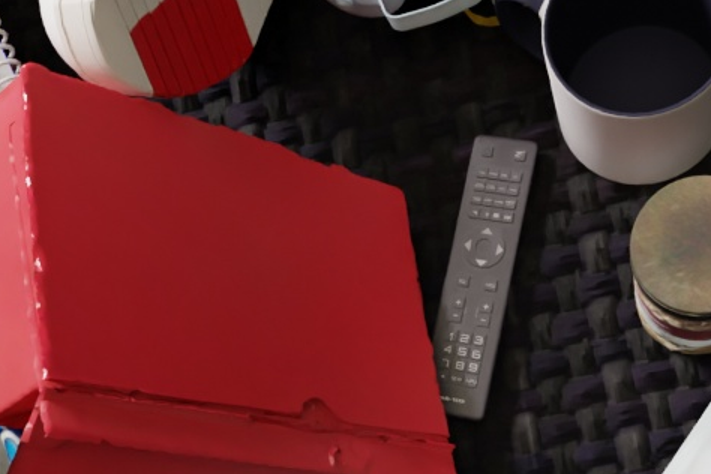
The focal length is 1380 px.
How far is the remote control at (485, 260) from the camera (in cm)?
65.1
